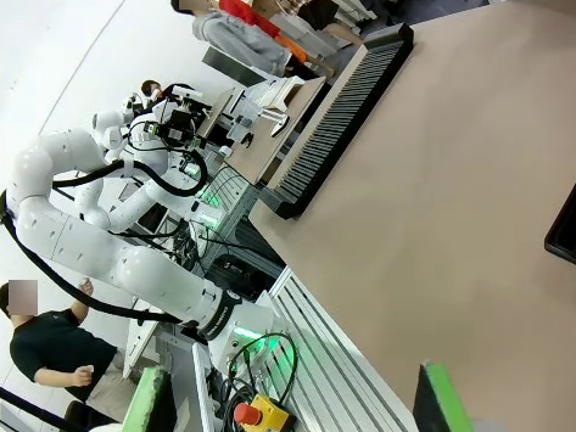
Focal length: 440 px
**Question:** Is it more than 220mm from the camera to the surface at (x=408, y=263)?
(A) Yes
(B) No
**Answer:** (A)

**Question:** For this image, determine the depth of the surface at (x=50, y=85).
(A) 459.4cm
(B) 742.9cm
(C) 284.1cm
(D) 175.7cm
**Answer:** (A)

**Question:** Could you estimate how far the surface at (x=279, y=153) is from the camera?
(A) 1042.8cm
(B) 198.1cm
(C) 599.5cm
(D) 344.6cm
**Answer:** (B)

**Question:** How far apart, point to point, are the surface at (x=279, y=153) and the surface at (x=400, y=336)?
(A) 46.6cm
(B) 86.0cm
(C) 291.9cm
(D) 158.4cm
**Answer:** (D)

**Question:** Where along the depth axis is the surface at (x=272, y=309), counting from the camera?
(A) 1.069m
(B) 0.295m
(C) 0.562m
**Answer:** (A)

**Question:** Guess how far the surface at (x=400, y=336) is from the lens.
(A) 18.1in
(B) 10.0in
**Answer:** (A)

